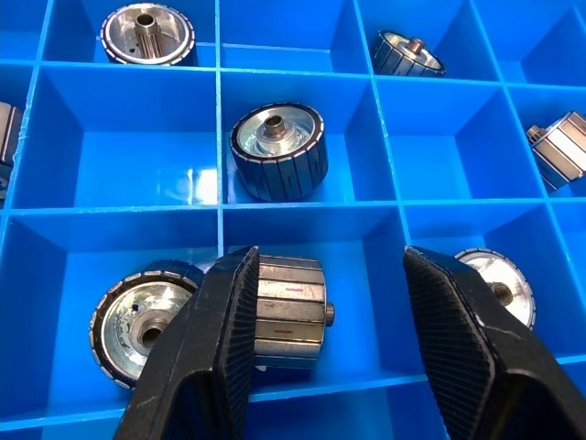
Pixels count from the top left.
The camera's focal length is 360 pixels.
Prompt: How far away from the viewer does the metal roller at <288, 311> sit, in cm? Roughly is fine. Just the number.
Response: 10

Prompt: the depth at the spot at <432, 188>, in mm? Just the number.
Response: 159

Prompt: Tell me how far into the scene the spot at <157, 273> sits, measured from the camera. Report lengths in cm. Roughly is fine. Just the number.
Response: 10

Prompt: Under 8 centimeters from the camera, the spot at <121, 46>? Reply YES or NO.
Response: NO.

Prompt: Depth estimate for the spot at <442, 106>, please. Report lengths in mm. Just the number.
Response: 152

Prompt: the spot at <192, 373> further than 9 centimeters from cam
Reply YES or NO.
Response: NO.

